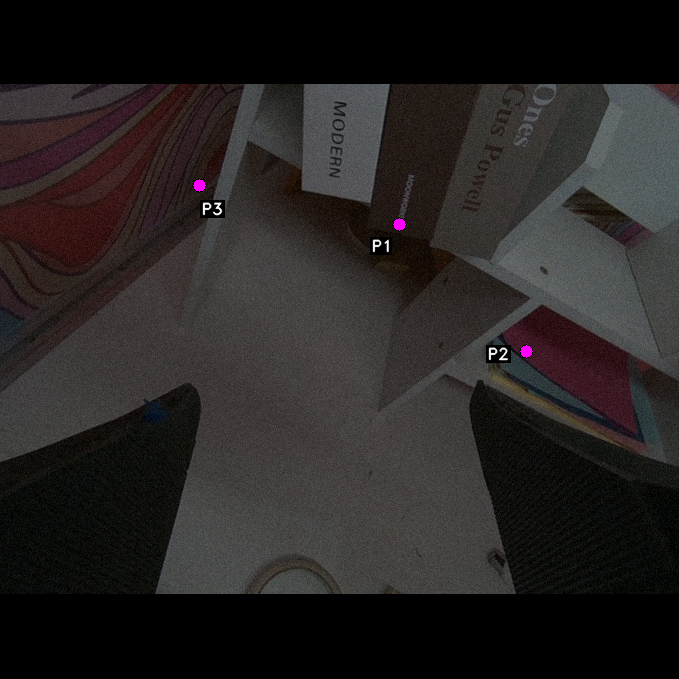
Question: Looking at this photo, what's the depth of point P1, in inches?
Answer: 10.5 in.

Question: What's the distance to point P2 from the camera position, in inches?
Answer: Its depth is about 18.6 in.

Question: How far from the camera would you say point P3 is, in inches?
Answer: Its depth is about 24.2 in.

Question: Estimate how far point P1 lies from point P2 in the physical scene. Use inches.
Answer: Around 11.0 in, point to point.

